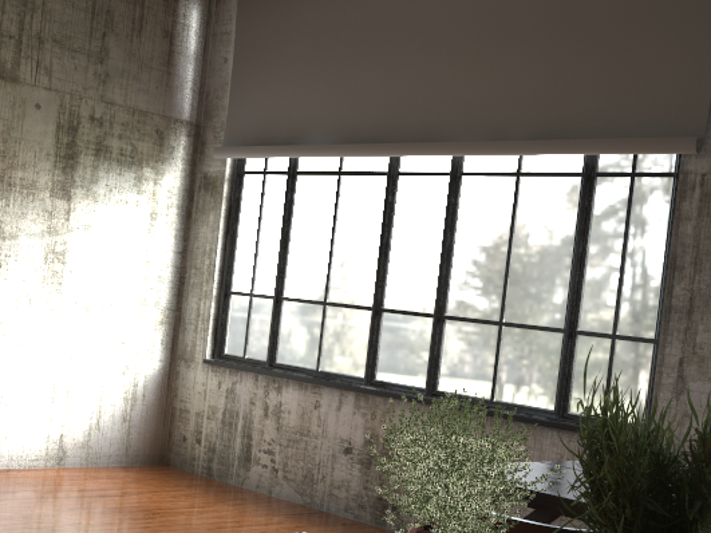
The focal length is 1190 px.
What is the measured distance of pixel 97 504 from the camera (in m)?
8.30

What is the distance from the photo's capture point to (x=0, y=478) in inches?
348

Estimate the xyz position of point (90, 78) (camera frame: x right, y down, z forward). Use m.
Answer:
(-2.16, -1.53, 9.69)

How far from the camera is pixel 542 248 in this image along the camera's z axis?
318 inches

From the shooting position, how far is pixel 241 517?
8.43 m

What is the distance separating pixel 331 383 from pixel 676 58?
3.49 meters

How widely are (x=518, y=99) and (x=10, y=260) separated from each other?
411 cm

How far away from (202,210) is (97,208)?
1.02 m

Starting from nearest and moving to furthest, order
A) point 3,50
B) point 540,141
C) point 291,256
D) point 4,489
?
point 540,141
point 4,489
point 3,50
point 291,256

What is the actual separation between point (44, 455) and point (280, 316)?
2243 mm

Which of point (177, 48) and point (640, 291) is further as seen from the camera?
point (177, 48)

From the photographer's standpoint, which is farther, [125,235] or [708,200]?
[125,235]

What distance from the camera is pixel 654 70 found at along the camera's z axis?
748 centimetres

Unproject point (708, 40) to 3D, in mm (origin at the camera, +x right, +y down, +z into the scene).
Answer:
(2103, -1339, 7247)

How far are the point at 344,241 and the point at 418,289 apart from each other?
870 millimetres

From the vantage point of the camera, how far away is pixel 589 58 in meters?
7.81

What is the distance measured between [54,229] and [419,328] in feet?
10.2

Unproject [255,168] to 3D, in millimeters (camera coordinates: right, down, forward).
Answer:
(-859, -837, 10163)

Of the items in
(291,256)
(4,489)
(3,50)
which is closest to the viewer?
(4,489)

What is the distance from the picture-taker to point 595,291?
305 inches

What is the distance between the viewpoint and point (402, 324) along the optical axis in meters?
8.86

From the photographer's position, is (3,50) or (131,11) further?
(131,11)

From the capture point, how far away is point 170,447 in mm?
10429
